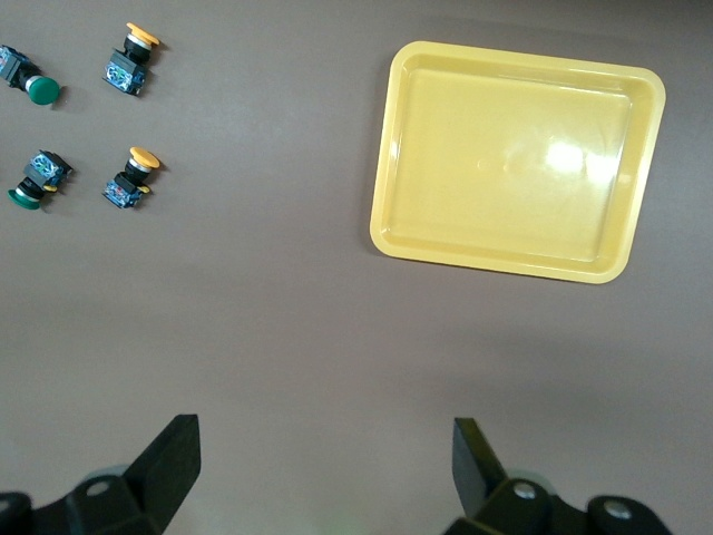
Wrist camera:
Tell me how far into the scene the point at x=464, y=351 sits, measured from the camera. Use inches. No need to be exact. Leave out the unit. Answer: 24
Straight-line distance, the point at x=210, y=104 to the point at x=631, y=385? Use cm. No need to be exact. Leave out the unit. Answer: 69
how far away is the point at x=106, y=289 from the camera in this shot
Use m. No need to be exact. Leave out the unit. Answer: 0.62
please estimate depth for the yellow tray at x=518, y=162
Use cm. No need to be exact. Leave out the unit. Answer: 56
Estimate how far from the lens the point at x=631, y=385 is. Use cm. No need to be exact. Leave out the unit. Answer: 60
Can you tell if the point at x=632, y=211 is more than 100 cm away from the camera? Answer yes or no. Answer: No
